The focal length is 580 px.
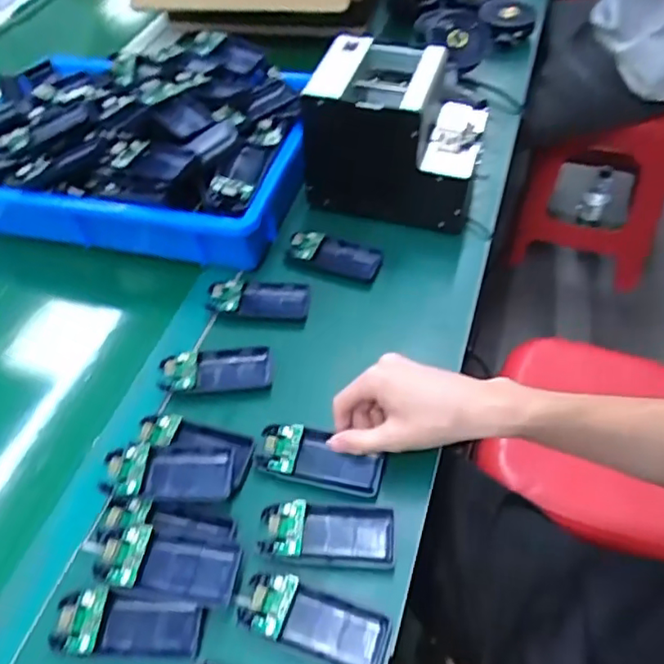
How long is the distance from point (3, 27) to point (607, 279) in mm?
1603

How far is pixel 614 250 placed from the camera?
1.583 m

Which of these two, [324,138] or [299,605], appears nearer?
[299,605]

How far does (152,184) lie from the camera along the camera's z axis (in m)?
0.589

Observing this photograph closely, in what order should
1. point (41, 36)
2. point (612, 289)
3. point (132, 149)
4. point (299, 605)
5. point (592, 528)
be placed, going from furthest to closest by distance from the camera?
point (612, 289)
point (41, 36)
point (592, 528)
point (132, 149)
point (299, 605)

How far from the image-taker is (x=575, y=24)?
1.213 m

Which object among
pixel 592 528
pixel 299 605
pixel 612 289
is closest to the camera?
pixel 299 605

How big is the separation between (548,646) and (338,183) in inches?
19.25

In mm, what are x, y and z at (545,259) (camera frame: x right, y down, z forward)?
(562, -191, 1518)

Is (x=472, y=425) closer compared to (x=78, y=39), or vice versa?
(x=472, y=425)

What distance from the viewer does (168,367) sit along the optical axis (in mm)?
529

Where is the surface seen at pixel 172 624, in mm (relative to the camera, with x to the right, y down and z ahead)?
(-111, 205, 403)

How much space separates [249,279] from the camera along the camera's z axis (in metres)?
0.595

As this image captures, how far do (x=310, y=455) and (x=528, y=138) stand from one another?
2.944 feet

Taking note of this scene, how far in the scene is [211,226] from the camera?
56.7 cm

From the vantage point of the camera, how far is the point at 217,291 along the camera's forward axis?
1.908ft

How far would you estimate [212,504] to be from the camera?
45.0 centimetres

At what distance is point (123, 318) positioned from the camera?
2.376 ft

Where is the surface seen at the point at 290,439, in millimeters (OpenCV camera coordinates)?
(-34, 89, 477)

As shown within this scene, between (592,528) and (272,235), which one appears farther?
(592,528)

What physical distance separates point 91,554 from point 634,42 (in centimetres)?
125.4

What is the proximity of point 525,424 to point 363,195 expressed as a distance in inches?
12.66

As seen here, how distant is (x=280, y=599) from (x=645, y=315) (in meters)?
1.632
